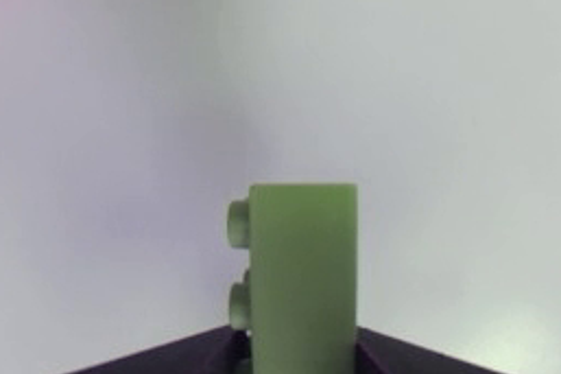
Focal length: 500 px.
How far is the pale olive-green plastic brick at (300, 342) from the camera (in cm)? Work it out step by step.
Actual size ≈ 2.2 cm
Edge pixels: (249, 342), (354, 342)
Size in the image = 354 − 249 = 105 px
Depth = focal length × actual size / size in the image = 500 × 2.2 / 105 = 10.5 cm
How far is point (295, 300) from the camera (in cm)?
10.0
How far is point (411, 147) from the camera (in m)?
0.156
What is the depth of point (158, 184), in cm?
15.9
